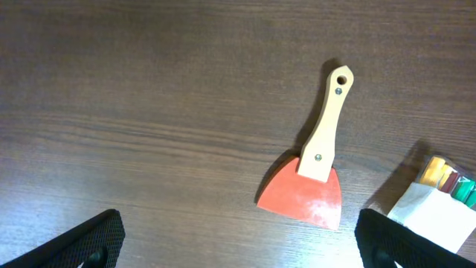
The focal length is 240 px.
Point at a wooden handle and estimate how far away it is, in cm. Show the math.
Position in the image: (317, 153)
Edges: (311, 178), (344, 65)
Size in pixels = sqrt((344 - 311)**2 + (178 - 65)**2) = 118 px
Real size ~ 13.0 cm
Distance = focal length * real size / size in pixels = 240 * 13.0 / 118 = 26.4 cm
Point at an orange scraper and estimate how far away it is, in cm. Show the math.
Position in the image: (301, 196)
Edges: (297, 218), (341, 66)
Size in pixels = sqrt((341 - 297)**2 + (218 - 66)**2) = 158 px
Real size ~ 18.0 cm
Distance = focal length * real size / size in pixels = 240 * 18.0 / 158 = 27.3 cm
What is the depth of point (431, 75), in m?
0.275
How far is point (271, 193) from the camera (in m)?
0.280
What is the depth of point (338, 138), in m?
0.282
